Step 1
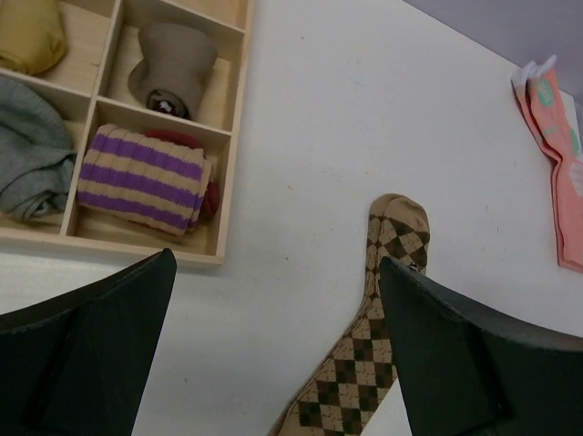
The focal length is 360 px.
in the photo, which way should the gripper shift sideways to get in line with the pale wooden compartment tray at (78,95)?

left

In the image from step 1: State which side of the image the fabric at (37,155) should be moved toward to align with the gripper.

right

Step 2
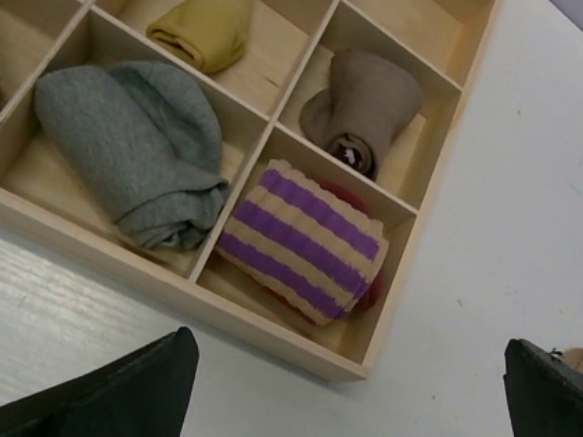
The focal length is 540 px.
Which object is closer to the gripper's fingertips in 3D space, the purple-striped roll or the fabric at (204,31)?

purple-striped roll

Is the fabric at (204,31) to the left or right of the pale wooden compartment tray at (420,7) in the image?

left

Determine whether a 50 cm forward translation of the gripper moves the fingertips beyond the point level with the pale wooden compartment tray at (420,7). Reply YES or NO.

YES

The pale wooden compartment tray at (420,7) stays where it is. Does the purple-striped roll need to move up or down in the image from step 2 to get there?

up

